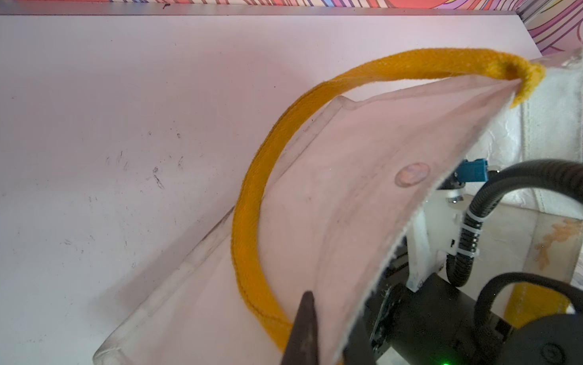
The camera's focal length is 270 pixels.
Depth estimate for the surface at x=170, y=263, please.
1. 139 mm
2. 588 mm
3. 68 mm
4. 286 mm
4

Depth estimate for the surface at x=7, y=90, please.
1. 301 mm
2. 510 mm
1

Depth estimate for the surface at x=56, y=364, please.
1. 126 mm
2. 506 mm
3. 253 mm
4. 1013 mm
3

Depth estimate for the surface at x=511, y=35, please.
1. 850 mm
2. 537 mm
2

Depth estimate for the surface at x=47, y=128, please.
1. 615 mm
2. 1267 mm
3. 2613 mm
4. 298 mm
4

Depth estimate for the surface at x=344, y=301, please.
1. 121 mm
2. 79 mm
2

